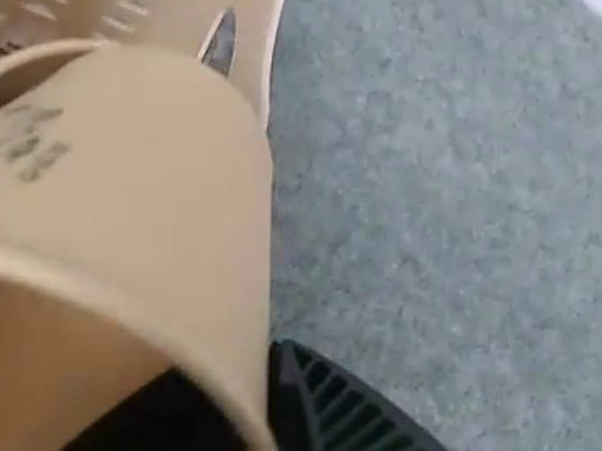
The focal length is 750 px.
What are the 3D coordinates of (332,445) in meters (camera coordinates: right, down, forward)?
(0.004, 0.031, 0.104)

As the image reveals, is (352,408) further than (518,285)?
No

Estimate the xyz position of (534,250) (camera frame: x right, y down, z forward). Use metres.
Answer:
(0.148, 0.016, 0.475)

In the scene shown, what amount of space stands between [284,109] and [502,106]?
16.5 cm

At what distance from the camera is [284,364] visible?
12.7cm

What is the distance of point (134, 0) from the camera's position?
0.27 metres

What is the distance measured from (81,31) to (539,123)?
32.2cm

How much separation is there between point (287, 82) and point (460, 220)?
5.25 inches

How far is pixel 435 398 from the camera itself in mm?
412

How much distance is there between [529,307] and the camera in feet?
1.52

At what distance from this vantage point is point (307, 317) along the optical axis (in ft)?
1.24

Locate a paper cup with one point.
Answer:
(56, 257)

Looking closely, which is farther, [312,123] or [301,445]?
[312,123]

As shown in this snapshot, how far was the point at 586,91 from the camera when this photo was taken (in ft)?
1.75

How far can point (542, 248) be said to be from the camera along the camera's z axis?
47.9 cm

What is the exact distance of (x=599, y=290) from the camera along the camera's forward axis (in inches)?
19.75

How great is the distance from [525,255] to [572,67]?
0.495ft

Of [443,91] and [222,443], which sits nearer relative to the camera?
[222,443]
